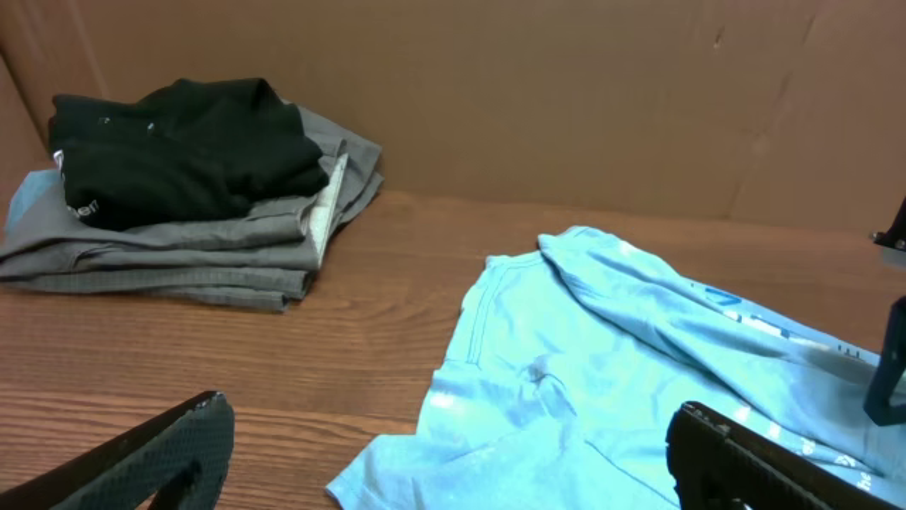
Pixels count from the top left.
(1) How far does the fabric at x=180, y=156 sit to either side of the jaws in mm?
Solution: 235 millimeters to the left.
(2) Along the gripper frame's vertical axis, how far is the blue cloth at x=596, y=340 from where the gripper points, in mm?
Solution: 158 millimeters down.
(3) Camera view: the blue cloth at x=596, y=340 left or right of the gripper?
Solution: Right.
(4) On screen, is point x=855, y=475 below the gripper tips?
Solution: Yes.
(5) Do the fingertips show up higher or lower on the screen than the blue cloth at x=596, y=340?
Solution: Lower.
